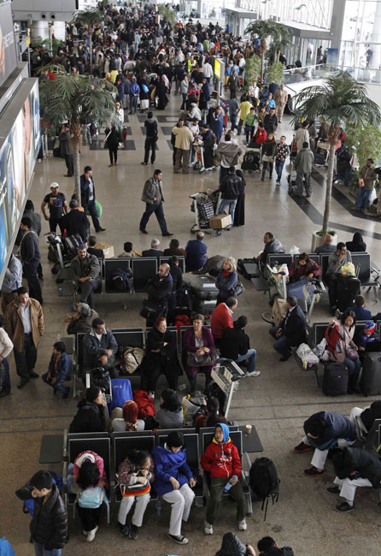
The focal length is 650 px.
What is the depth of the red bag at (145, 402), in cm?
790.2
